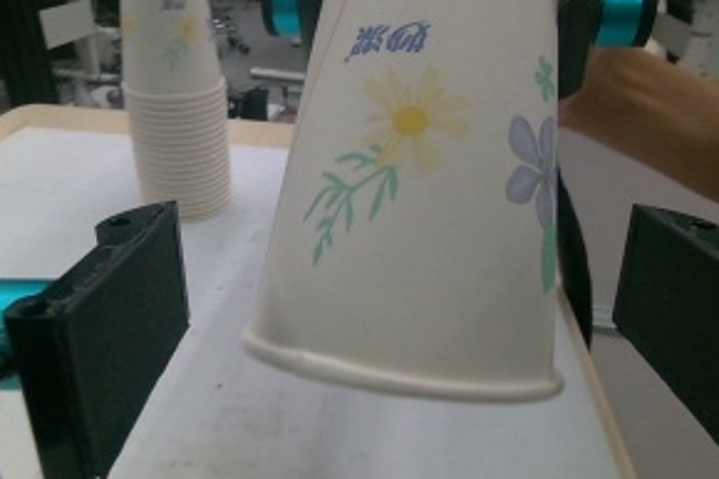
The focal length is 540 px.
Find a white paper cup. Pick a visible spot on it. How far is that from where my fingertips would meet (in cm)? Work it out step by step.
Where the fingertips would meet: at (398, 261), depth ≈ 11.4 cm
White paper cup: at (172, 65), depth ≈ 36.1 cm
Forward = object depth − fingertip depth = 36.1 − 11.4 = 24.7 cm
Right of the fingertips ≈ -13.1 cm
Down from the fingertips ≈ -11.5 cm
Total distance = √(forward² + right² + down²) = √(24.7² + (-13.1)² + (-11.5)²) = 30.2 cm
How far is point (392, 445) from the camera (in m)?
0.26
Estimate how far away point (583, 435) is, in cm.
27.1
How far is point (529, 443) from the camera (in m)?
0.27
